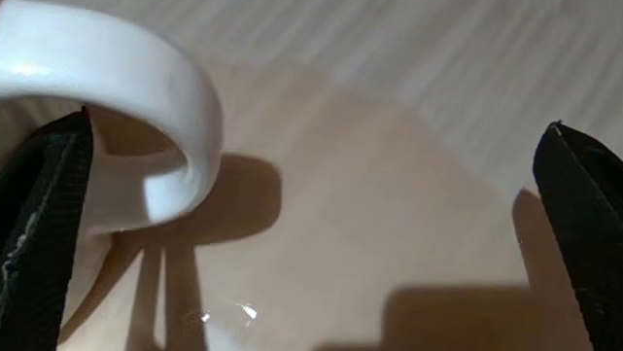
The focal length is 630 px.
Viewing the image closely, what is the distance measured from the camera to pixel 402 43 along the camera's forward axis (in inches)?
7.73

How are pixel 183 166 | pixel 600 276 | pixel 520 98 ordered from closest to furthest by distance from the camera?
pixel 600 276
pixel 183 166
pixel 520 98

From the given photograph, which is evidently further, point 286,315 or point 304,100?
point 304,100

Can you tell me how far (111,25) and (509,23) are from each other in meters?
0.136

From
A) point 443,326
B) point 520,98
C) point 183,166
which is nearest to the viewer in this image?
point 183,166

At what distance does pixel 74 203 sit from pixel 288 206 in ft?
0.259

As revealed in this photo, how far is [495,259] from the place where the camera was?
0.164 meters

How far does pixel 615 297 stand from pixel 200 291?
0.324 ft

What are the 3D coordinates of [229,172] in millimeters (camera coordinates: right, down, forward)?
(-24, -1, 176)

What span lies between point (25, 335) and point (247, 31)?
138mm

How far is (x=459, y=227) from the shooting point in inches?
6.62

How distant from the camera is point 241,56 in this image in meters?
0.194

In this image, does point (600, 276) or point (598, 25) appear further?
point (598, 25)

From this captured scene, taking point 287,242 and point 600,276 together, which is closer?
point 600,276

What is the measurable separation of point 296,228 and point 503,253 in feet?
0.177

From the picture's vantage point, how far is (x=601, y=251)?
0.332 feet

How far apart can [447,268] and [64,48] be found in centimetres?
10.8

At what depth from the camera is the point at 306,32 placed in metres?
0.199

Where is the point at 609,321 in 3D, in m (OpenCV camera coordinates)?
(0.046, 0.022, 0.099)

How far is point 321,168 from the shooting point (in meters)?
0.176

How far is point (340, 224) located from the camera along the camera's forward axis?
0.553 feet

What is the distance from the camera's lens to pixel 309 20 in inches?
7.92

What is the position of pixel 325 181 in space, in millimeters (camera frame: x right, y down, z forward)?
(3, 2, 174)
